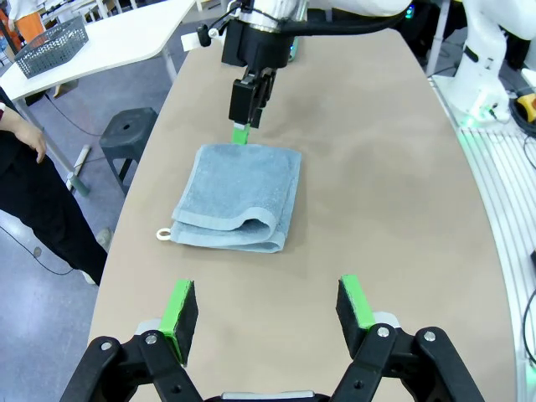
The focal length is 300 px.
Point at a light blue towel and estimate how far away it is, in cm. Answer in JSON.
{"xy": [235, 205], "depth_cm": 45.4}
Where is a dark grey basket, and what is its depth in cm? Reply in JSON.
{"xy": [59, 43], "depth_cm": 96.8}
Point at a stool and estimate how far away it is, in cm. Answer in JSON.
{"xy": [123, 140], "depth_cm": 128.1}
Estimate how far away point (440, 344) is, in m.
0.08
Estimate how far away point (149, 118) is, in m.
1.34
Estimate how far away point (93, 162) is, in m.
1.88
